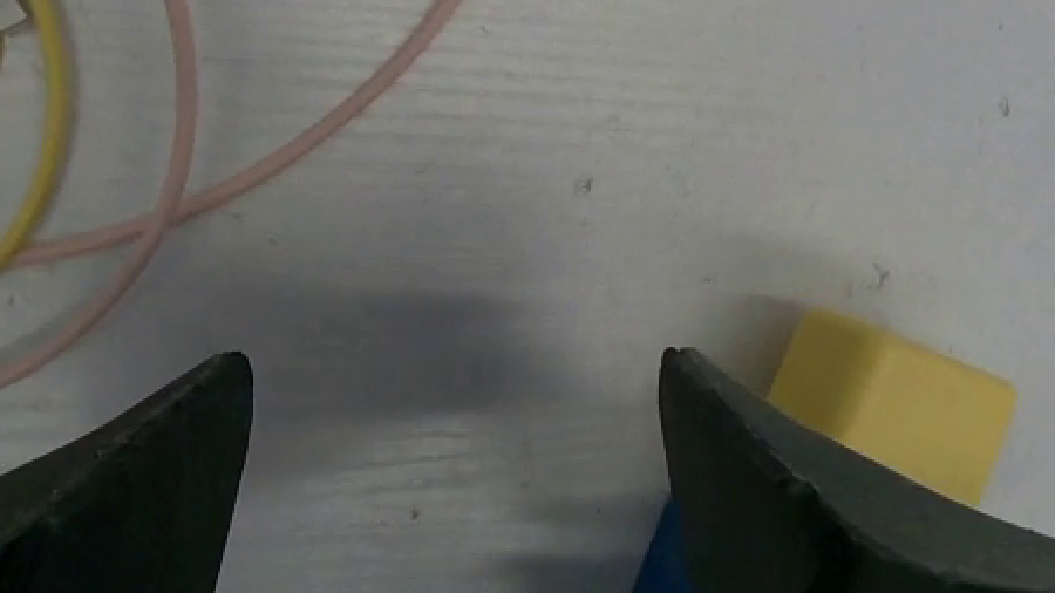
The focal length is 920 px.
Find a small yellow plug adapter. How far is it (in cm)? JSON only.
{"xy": [896, 401], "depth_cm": 16.6}
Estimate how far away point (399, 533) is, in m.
0.178
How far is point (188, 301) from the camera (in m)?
0.161
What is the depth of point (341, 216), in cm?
16.7
